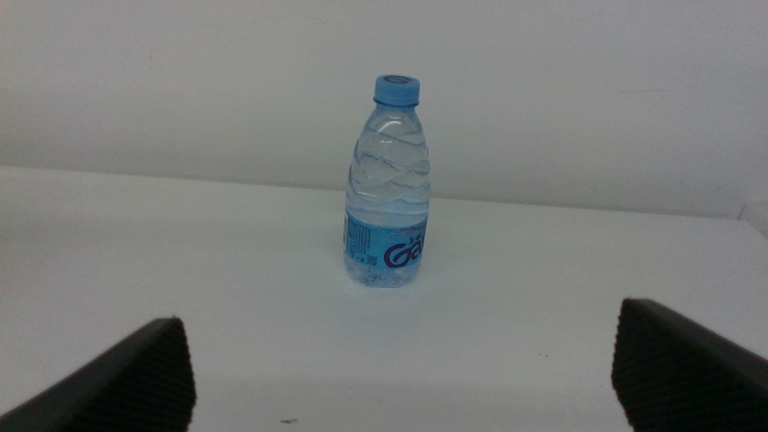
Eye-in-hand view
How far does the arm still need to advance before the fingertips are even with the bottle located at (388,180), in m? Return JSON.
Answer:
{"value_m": 0.270}
